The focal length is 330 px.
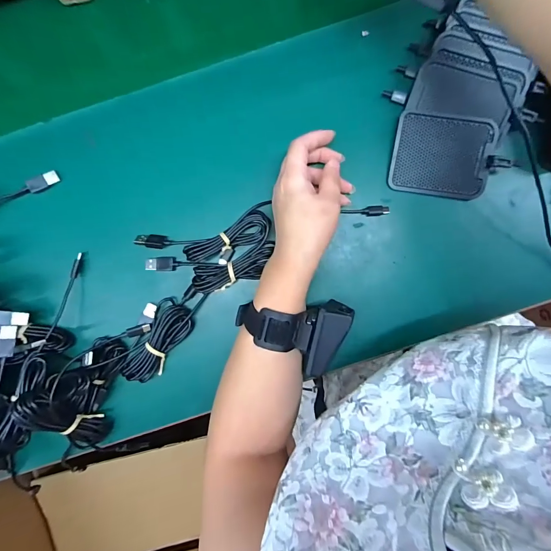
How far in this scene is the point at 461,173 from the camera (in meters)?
0.332

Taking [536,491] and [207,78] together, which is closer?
[536,491]

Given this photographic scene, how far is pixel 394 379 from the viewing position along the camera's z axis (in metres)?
0.252

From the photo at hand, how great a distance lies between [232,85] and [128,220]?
20.1 centimetres

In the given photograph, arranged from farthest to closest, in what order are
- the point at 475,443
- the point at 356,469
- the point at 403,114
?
the point at 403,114, the point at 356,469, the point at 475,443

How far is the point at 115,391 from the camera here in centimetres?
35.7

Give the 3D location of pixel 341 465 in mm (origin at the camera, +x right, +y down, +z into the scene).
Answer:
(46, 130, 227)

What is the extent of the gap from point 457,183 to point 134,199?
1.183ft

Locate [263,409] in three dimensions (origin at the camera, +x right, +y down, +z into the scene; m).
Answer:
(-0.010, 0.117, 0.291)

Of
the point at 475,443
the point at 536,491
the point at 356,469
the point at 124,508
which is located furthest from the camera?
the point at 124,508

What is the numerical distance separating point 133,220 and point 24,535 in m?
0.657

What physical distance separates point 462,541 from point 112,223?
1.306 feet

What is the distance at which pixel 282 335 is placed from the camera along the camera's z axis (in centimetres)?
28.5

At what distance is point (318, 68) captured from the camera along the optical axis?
357 mm

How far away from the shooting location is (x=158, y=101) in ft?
1.199

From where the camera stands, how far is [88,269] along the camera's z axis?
0.363 metres

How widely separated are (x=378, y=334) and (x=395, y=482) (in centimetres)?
16.8

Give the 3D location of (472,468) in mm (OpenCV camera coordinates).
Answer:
(109, 106, 181)

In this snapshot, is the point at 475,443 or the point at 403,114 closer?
the point at 475,443

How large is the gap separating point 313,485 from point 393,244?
0.234 m

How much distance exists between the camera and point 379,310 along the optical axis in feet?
1.155

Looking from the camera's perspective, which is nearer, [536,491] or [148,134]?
[536,491]

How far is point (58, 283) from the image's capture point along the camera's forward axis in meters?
0.363
